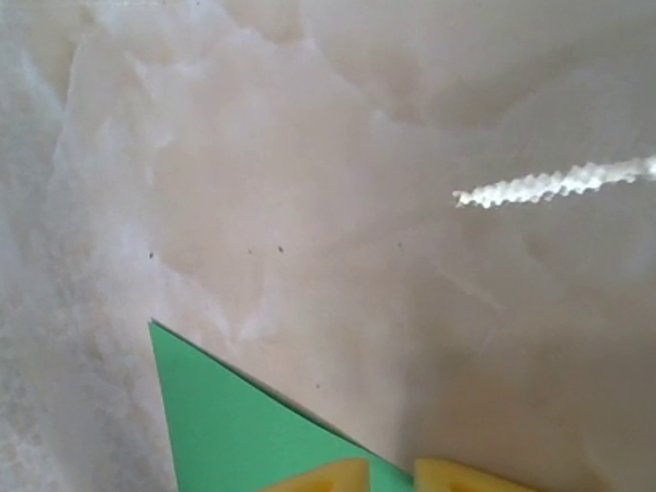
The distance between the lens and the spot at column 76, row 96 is fifteen centimetres.
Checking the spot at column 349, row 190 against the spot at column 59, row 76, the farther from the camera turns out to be the spot at column 59, row 76.
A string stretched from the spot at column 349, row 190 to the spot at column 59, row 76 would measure ten centimetres.
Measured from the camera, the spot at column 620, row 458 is seven centimetres away.
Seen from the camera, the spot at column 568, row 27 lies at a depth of six centimetres.
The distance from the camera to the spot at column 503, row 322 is seven centimetres.
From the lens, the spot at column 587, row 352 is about seven centimetres away.
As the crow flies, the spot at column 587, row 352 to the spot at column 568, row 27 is three centimetres.
